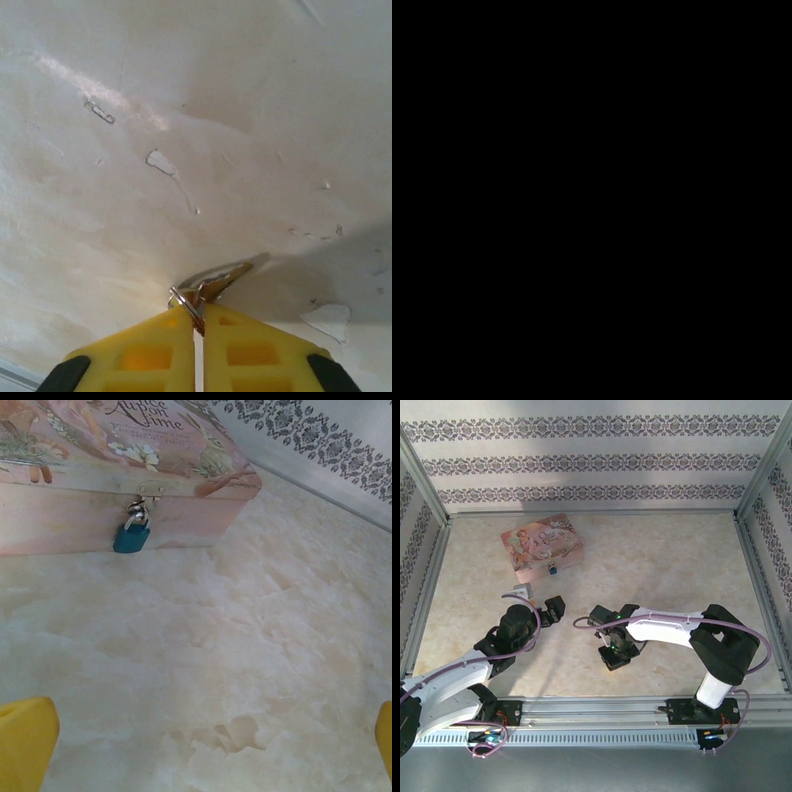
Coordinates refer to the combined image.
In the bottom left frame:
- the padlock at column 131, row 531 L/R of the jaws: left
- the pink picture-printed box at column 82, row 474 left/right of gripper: left
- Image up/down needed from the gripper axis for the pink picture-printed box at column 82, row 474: up
